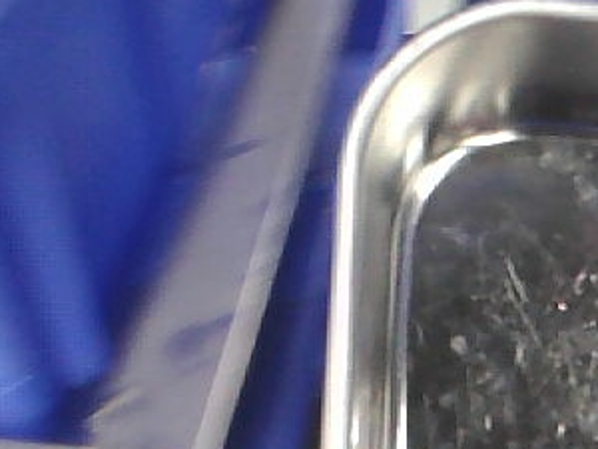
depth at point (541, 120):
24 cm
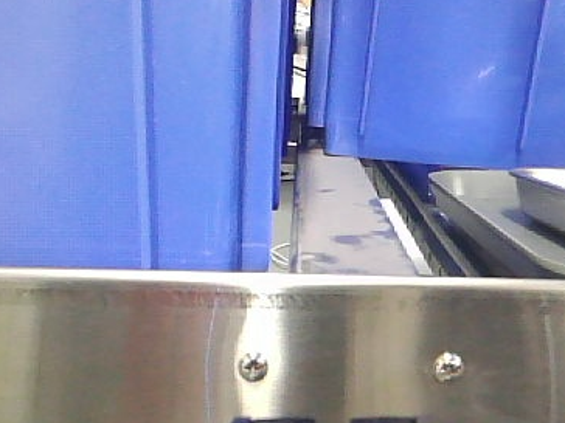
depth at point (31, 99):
24 cm
